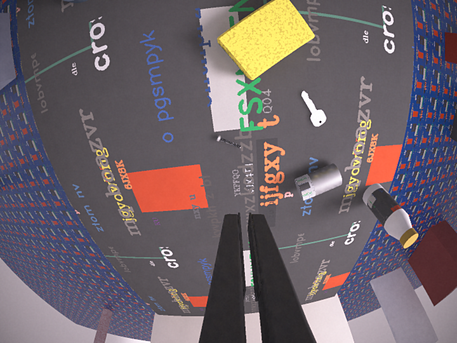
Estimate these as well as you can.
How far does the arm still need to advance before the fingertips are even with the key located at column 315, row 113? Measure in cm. Something like 16.2 cm.
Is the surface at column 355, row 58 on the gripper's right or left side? right
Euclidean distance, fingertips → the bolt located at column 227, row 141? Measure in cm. About 15.9 cm straight-line.
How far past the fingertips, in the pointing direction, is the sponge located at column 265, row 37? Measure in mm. 131 mm ahead.
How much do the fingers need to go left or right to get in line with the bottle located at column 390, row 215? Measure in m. 0.239 m right.
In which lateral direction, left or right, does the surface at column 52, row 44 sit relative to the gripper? Left.
